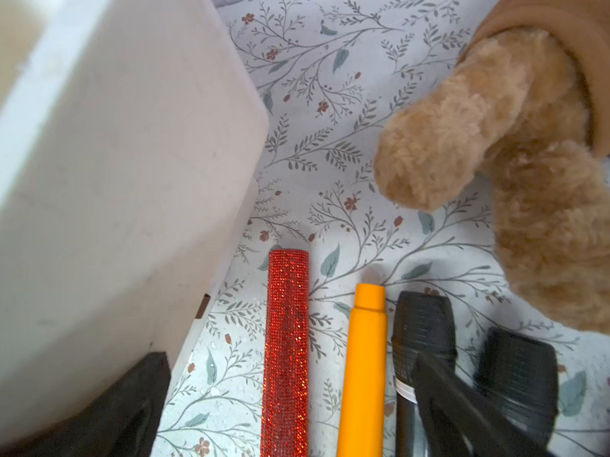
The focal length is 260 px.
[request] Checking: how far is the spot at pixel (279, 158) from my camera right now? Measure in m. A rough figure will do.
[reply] 0.29 m
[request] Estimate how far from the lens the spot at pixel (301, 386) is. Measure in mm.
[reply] 217 mm
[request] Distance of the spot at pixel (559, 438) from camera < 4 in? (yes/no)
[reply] No
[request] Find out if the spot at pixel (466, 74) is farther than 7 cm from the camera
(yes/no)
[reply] Yes
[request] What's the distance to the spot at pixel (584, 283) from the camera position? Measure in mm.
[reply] 141 mm
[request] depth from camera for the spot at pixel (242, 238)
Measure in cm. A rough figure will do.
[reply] 28 cm
